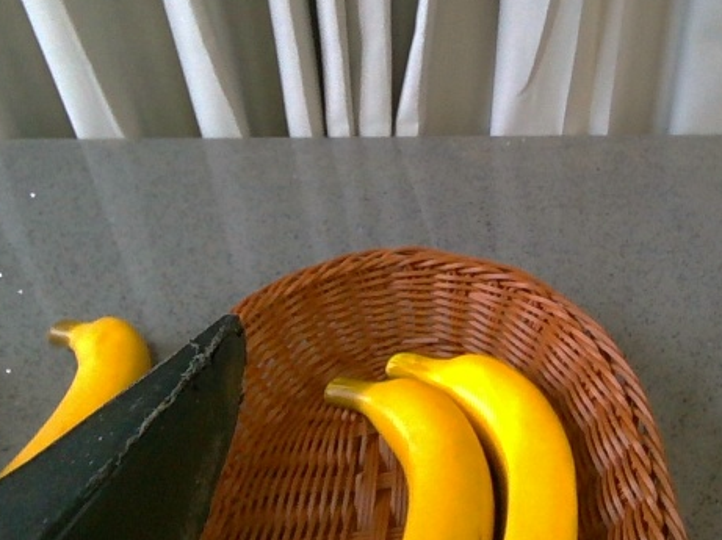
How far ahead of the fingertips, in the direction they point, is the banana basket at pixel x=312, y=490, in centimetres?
12.3
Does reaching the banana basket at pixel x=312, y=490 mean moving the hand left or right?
left
